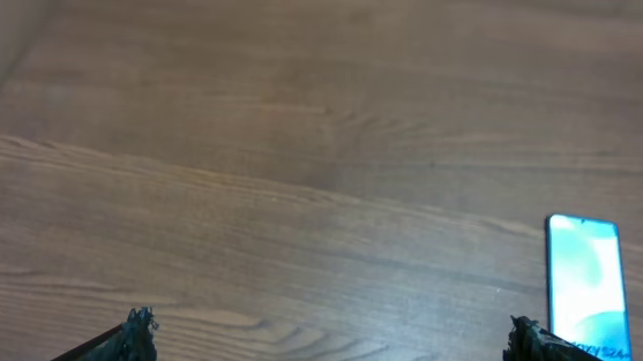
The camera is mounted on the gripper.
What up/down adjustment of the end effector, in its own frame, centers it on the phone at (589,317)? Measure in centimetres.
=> down by 20.0 centimetres
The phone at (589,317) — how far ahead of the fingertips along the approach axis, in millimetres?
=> ~227 millimetres
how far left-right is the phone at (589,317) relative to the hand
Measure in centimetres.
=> right by 26.5 centimetres
